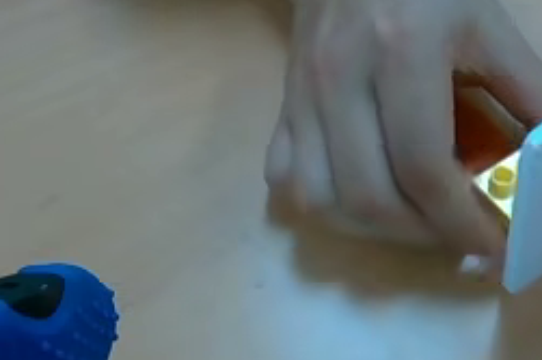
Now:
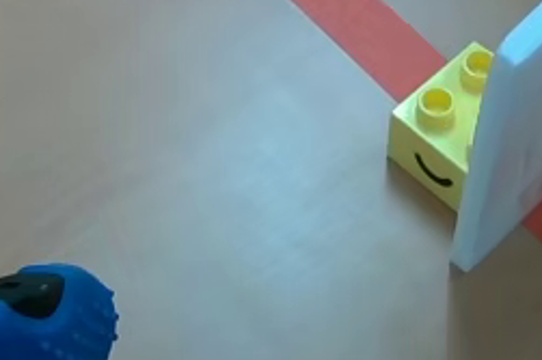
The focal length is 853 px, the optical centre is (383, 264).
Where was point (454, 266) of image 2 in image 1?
[503, 289]
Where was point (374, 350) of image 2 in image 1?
[441, 343]
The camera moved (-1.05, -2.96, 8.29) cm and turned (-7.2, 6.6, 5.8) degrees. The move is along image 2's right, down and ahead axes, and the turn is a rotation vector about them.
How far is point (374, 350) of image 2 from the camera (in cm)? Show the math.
Match in image 1: (441, 343)
Lens distortion: small
With the camera's turn undone = (441, 343) rotated by (7.2, -6.6, -5.8) degrees = (345, 234)
Parallax in y = 234 - 350 = -116 px
Pixels from centre = 234 - 264 = -30 px
Depth = (focal length × move down - pixels from centre × move ahead) / parallax = (853 × (-2.96) - (-30) × 8.29) / (-116) = (-2524.88 - (-248.7)) / (-116) = -2276.18 / (-116) = 19.6 cm
